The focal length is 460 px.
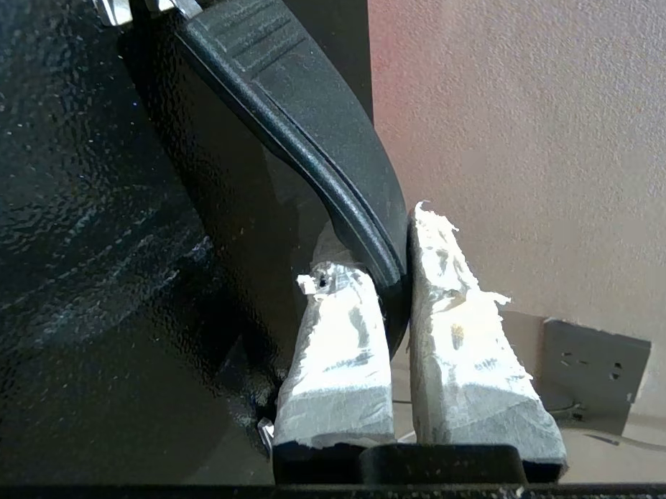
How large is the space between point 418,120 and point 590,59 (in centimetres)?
13.3

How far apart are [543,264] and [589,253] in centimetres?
4.3

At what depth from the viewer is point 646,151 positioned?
320 mm

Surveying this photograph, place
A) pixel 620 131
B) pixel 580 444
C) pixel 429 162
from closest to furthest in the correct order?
pixel 620 131
pixel 429 162
pixel 580 444

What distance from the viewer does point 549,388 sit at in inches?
20.49

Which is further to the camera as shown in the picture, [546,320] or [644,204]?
[546,320]

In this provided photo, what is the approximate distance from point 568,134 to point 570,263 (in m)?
0.13

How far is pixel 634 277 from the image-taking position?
1.259ft

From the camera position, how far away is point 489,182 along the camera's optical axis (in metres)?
0.40

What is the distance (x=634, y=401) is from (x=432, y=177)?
12.49 inches

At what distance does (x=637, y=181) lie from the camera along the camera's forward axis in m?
0.34

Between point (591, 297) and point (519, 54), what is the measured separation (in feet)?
0.77

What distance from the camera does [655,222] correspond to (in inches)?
13.66

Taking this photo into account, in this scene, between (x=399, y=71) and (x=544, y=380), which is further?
(x=544, y=380)

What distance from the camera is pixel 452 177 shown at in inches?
16.19

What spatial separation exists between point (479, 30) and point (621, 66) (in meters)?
0.10

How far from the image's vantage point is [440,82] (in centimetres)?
36.0

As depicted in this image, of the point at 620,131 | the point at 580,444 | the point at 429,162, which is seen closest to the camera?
the point at 620,131

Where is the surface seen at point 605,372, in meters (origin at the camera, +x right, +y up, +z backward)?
(0.280, -0.127, -0.464)

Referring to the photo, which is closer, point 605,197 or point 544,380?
point 605,197

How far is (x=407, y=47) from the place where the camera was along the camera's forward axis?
1.165ft

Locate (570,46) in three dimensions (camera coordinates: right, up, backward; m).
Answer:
(0.160, 0.137, -0.305)

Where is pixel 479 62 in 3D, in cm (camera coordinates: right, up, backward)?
(10.9, 13.9, -33.9)
